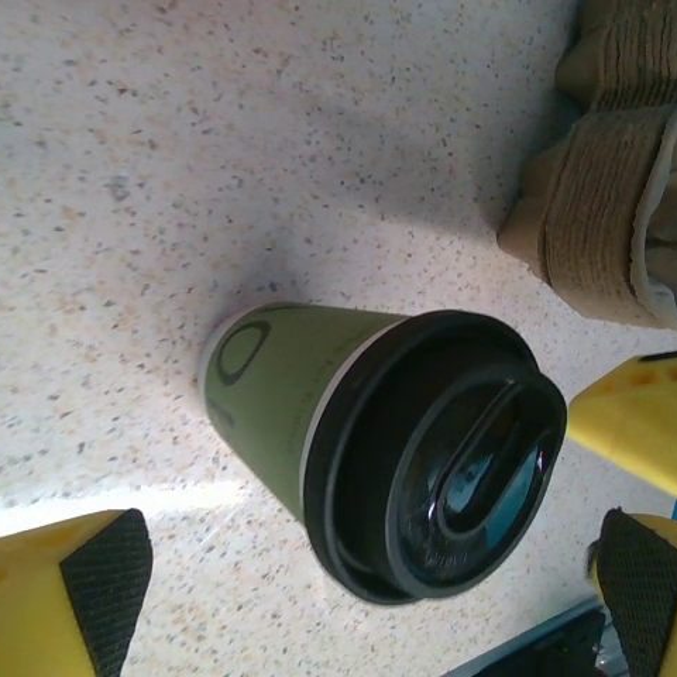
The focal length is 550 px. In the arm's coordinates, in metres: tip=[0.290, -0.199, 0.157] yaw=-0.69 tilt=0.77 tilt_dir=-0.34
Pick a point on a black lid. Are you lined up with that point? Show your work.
Black lid: at (440, 430)
Going straight down, the gripper lands at: (108, 362)
Error right in the picture ~ 0.045 m
Error up in the picture ~ -0.001 m
Picture right, in the arm's axes = (cos(yaw), sin(yaw)) = (cos(-0.69), sin(-0.69)) = (0.771, -0.637)
Picture up, in the arm's axes = (-sin(yaw), cos(yaw)) = (0.637, 0.771)
Move = error right * picture right + error up * picture up = 0.045 * (0.771, -0.637) + (-0.001) * (0.637, 0.771) = (0.034, -0.029) m
New position = tip + move = (0.290, -0.199) + (0.034, -0.029) = (0.324, -0.228) m
Distance to move = sqrt(0.034**2 + (-0.029)**2) = 0.045 m
Lined up (within 0.02 m)? 0.045 >= 0.02, so no
